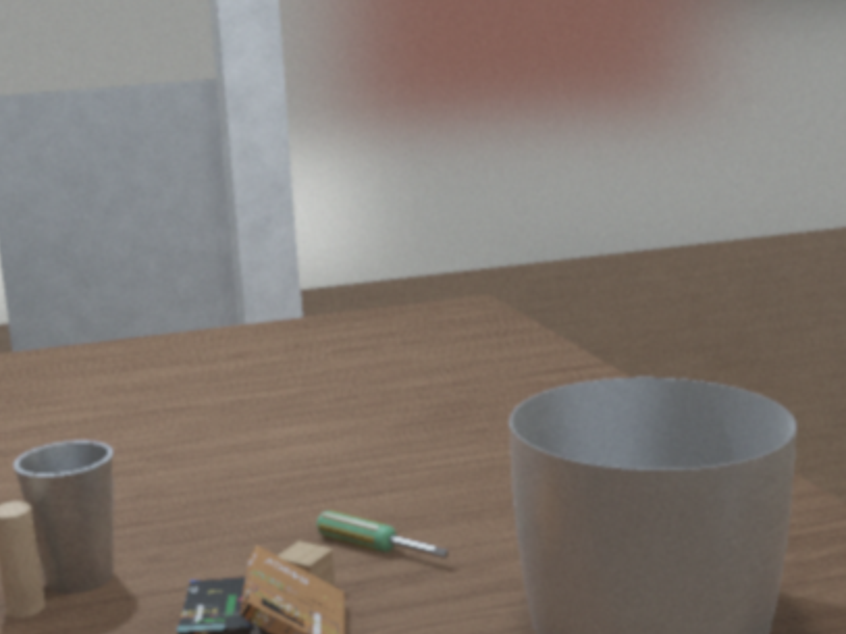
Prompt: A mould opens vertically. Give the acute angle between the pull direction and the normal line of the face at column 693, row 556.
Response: 87°

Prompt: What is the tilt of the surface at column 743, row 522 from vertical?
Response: 2°

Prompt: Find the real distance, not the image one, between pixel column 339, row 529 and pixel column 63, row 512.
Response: 21 centimetres

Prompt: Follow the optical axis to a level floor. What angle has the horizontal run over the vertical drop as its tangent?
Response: 76°

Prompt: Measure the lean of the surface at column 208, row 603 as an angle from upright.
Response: 90°

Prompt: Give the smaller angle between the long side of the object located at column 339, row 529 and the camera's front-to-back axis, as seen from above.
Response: 55°

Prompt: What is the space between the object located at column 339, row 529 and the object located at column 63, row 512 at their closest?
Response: 16 centimetres

